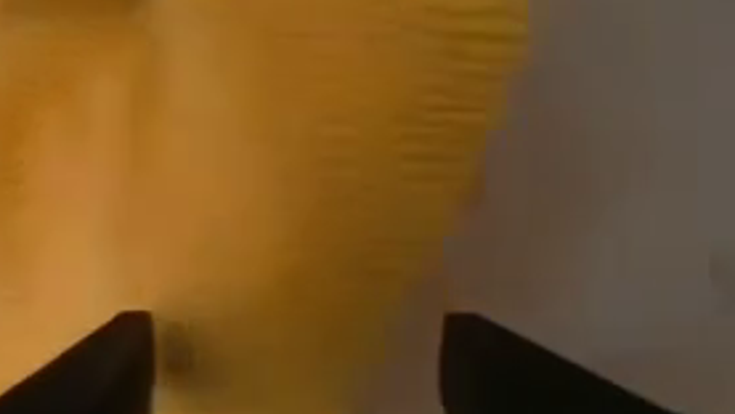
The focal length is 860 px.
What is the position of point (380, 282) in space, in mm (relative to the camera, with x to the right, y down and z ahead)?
(1, 9, 107)

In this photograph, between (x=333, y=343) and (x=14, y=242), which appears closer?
(x=333, y=343)

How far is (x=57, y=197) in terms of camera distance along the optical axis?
0.132 m

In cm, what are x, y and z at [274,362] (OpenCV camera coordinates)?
(-1.2, 1.9, 10.7)

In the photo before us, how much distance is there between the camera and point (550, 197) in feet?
0.483

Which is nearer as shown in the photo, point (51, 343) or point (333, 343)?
point (333, 343)

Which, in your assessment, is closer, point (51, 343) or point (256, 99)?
point (256, 99)

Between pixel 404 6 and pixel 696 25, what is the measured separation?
6.5 cm

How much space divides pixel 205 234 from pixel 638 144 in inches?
2.90

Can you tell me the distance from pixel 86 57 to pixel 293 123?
1.87 inches

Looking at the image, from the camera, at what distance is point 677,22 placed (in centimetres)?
14.4

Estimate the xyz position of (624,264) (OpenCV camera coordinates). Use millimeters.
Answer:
(39, 9, 142)

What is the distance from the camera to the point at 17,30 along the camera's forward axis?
134mm

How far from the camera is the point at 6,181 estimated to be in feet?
0.454

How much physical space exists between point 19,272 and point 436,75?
7.9 centimetres

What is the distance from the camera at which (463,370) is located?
0.102 m

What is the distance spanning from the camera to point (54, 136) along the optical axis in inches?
5.24

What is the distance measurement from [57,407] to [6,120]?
0.263 ft

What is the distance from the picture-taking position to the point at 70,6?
5.11 inches

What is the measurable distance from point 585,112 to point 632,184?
0.046ft

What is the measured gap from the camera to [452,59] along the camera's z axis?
0.100 metres
